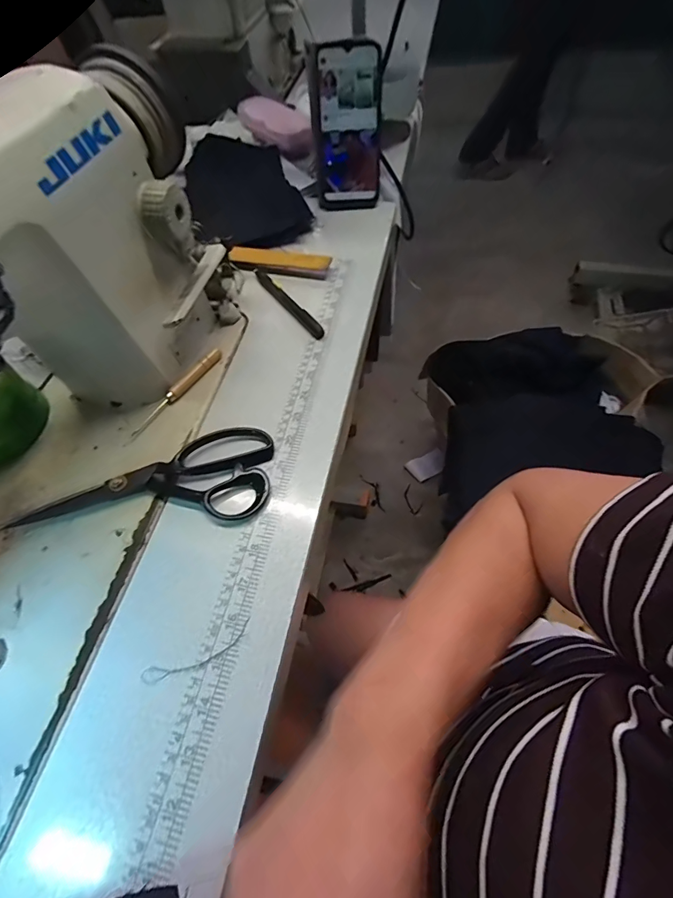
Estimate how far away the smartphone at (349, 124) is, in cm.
50.3
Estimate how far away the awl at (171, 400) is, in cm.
38.8
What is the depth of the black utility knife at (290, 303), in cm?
45.2
